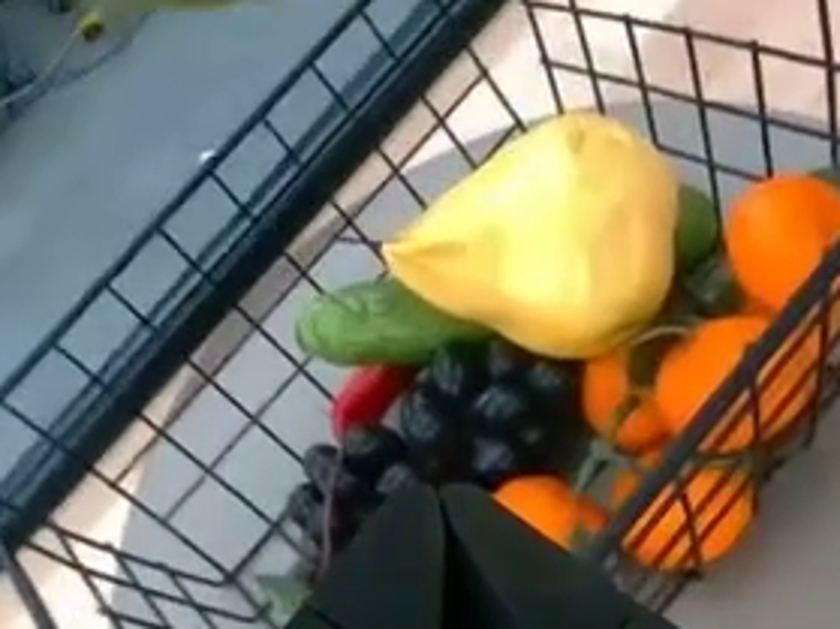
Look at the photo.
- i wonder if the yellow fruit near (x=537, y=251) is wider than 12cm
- No.
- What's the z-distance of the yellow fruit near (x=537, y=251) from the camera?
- Around 30.5cm.
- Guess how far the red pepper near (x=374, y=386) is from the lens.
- Approximately 40.3cm.
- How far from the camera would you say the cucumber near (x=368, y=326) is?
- Roughly 37.3cm from the viewpoint.
